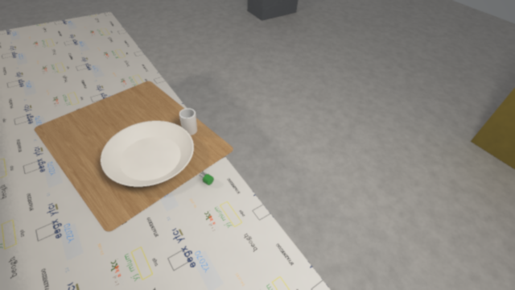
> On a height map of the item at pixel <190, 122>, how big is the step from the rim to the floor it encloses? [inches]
2.8 in.
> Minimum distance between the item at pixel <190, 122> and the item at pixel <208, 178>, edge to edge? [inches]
7.3 in.
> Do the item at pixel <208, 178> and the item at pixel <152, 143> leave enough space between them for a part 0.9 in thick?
Yes.
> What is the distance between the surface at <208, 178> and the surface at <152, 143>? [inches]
9.9 in.
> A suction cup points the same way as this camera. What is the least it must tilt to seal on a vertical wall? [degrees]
46 deg.
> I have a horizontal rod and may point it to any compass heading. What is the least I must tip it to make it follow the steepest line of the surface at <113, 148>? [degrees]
38 deg.
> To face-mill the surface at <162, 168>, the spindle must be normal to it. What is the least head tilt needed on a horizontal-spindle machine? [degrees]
90 deg.
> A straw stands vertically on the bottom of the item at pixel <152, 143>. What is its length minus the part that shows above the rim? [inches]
1.3 in.
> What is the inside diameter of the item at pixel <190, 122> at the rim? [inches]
1.8 in.
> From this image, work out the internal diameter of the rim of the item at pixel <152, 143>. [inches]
10.5 in.
